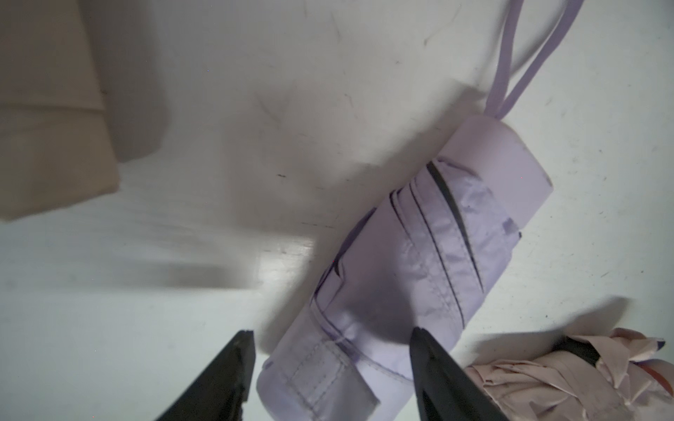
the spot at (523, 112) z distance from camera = 12.0 cm
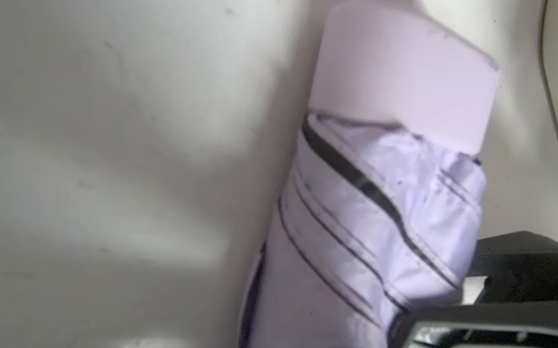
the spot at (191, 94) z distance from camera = 7.9 cm
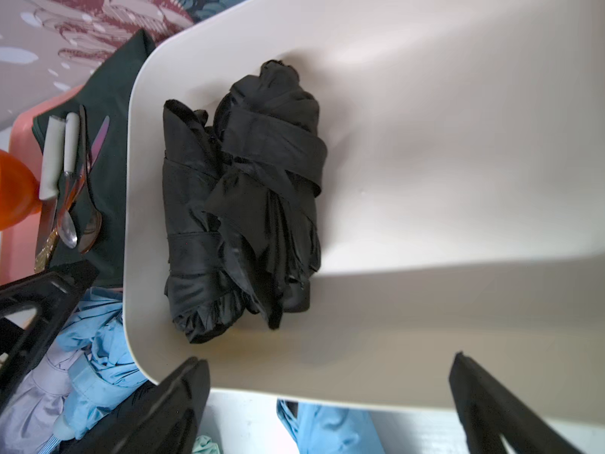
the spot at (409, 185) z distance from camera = 20.1 cm
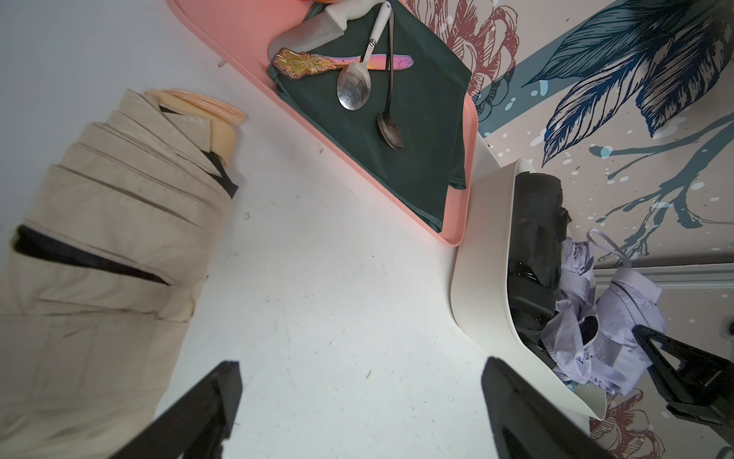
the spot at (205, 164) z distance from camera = 15.0 cm
